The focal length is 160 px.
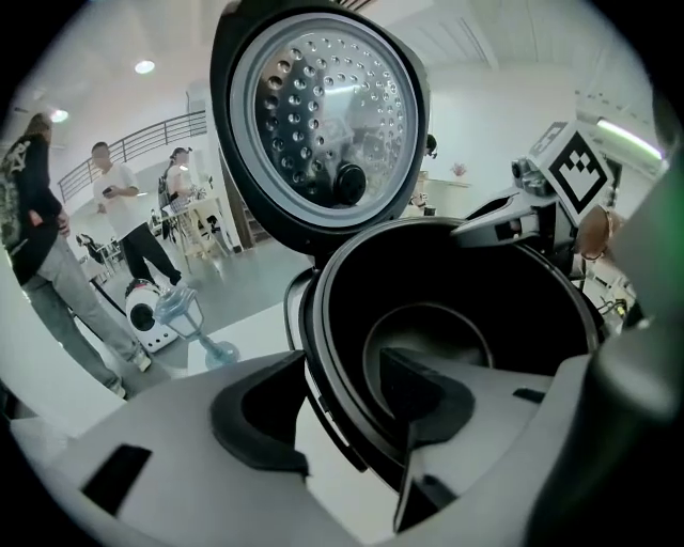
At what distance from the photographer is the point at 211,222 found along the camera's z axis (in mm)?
1810

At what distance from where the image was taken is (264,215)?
11.8cm

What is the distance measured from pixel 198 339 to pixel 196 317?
0.055 metres

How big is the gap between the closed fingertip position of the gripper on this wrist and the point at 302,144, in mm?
172

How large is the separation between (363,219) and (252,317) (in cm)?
35.2

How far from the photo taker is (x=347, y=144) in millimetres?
144

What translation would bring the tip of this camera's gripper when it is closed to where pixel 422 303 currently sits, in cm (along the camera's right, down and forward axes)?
(8.0, -1.8, 5.5)

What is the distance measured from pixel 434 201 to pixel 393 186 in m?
2.356

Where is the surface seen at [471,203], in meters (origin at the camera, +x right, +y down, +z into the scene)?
(1.761, -0.941, 1.761)

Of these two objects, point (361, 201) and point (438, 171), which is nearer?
point (361, 201)

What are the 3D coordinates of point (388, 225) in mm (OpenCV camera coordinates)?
(42, -43, 144)

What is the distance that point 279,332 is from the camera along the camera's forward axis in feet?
1.074

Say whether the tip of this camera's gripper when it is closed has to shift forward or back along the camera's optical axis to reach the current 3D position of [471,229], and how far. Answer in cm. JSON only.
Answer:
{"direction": "forward", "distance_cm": 3.2}

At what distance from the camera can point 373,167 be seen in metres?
0.179

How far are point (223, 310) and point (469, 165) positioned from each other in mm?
3176

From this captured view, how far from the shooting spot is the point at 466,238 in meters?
0.153

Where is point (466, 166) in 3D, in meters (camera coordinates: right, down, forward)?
(1.645, -1.417, 1.602)

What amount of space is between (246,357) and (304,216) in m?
0.301

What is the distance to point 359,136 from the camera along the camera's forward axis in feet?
0.475

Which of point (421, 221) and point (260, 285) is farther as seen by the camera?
point (260, 285)

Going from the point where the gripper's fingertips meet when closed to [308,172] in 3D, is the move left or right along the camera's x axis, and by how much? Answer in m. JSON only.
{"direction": "left", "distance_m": 0.041}

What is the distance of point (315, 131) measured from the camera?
11.8cm

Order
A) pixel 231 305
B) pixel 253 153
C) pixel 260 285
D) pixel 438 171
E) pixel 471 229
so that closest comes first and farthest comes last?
pixel 253 153
pixel 471 229
pixel 231 305
pixel 260 285
pixel 438 171

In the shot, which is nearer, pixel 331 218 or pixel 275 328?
pixel 331 218

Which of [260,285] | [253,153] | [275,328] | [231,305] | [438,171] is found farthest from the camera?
[438,171]

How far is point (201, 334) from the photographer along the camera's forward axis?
0.214m

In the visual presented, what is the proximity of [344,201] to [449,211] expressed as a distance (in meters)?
2.264
